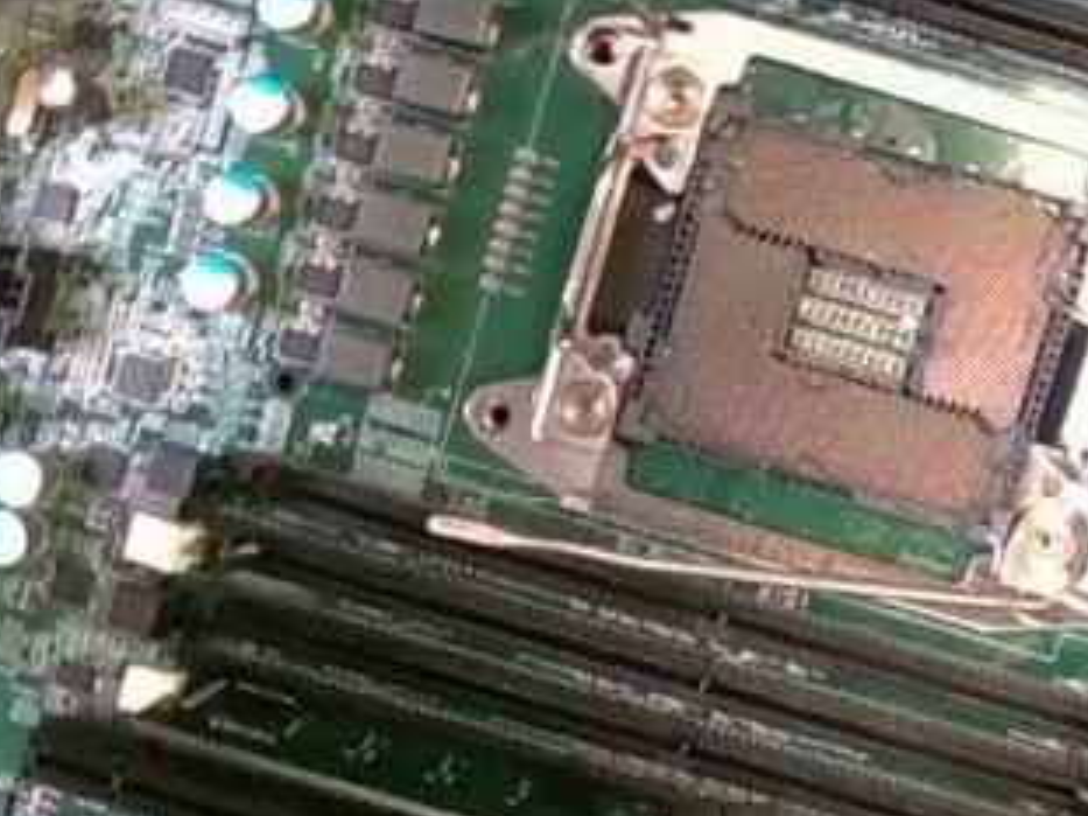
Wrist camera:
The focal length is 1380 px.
Grasp planning: width of the square processor socket, in centimeters?

The real-world width of the square processor socket is close to 5.8 centimetres.

Let me know the depth of the square processor socket. Use centimeters.

The z-distance from the camera to the square processor socket is 20.4 centimetres.

